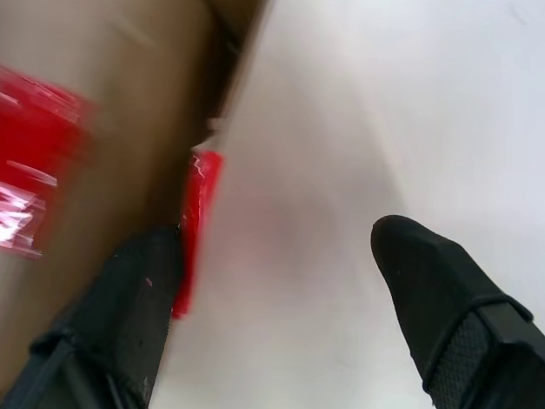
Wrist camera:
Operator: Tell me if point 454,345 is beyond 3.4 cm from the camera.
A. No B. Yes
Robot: B. Yes
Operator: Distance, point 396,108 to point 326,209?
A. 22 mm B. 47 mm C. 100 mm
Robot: B. 47 mm
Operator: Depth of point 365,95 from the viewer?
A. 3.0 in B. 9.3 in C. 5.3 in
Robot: C. 5.3 in
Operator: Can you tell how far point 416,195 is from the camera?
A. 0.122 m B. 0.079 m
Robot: A. 0.122 m
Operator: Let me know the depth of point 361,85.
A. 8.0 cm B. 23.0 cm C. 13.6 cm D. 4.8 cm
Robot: C. 13.6 cm
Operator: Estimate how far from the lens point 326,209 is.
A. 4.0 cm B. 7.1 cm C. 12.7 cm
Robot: C. 12.7 cm
